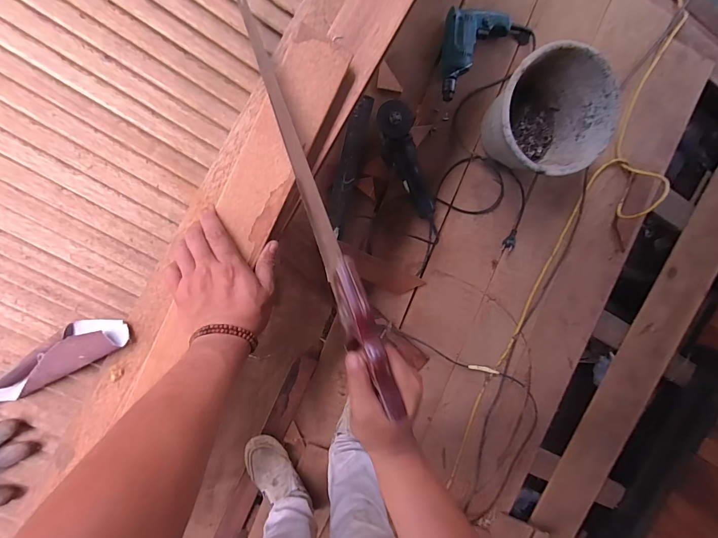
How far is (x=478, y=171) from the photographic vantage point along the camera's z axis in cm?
96.9

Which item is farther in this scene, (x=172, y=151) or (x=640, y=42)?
(x=640, y=42)

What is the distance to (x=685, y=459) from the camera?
3.489 feet

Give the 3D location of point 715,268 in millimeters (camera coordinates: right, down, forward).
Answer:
(1173, -3, 1163)

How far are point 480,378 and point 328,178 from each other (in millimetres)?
729

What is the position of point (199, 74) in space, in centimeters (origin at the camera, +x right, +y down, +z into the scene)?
(-18.4, -22.5, 40.8)

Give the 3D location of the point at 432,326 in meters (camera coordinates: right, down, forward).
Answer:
(0.213, 0.167, 1.028)

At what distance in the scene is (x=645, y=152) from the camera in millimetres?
1040

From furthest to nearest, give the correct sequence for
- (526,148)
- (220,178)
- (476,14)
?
1. (526,148)
2. (476,14)
3. (220,178)

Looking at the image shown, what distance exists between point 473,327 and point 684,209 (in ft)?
2.405

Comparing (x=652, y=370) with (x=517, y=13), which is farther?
(x=652, y=370)

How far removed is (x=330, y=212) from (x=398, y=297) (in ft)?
0.985

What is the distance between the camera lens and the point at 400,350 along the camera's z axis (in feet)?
3.306

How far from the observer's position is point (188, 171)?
0.421 m

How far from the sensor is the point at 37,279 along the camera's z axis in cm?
41.7

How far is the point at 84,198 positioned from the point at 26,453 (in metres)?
0.318

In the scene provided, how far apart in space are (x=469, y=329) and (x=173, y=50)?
929 mm

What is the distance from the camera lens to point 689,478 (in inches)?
41.16

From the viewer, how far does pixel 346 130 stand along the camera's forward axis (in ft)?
2.828

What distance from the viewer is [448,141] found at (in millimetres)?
939

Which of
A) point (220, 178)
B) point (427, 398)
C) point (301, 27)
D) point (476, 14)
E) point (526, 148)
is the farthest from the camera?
point (427, 398)

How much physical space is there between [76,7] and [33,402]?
46.1cm

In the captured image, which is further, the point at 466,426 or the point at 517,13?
the point at 466,426
